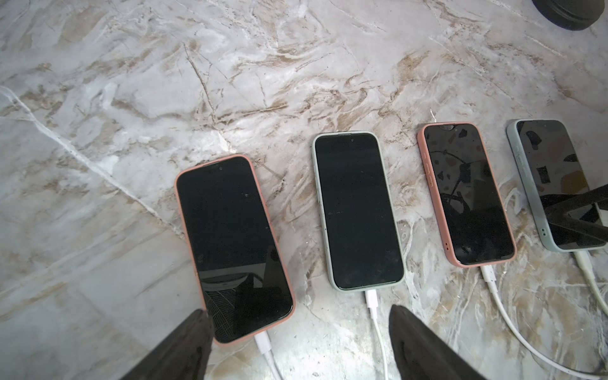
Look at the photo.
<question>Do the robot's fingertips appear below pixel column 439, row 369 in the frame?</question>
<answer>No</answer>
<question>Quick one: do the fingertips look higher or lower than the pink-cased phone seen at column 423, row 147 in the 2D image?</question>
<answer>Lower</answer>
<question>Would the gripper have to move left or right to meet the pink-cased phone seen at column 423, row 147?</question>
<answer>Right</answer>
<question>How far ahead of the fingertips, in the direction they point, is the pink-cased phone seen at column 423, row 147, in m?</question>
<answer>0.173 metres</answer>
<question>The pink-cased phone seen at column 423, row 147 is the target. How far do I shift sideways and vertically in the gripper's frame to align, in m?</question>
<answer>0.137 metres to the right, 0.026 metres up</answer>
